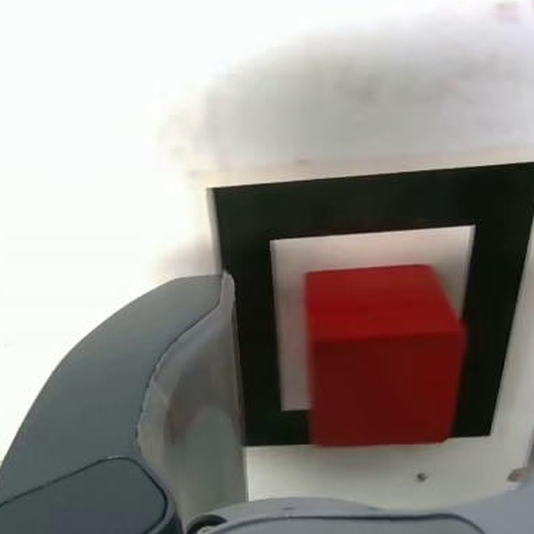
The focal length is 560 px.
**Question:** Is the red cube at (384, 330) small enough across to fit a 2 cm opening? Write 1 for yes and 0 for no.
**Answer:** 0

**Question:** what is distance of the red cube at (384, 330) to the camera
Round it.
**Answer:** 15 cm

